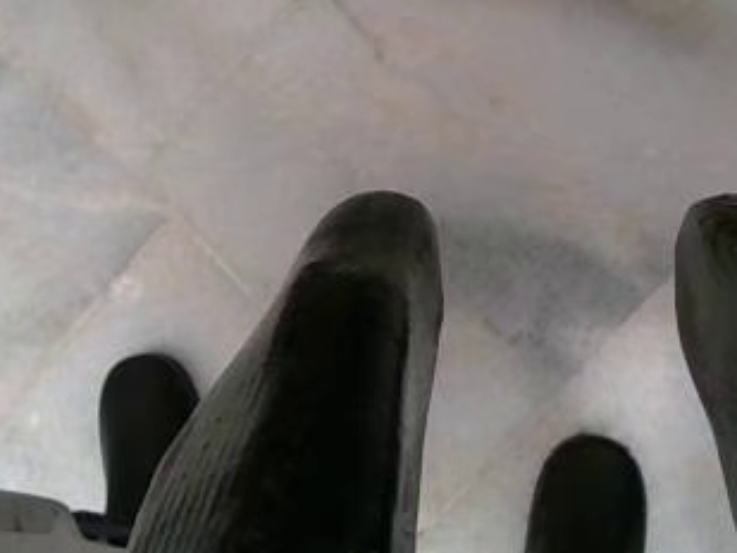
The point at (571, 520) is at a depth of 0.608 m.
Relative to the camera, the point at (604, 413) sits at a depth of 0.643 m.
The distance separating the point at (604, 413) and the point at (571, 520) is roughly 0.075 m.
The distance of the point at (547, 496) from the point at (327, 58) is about 0.335 m.
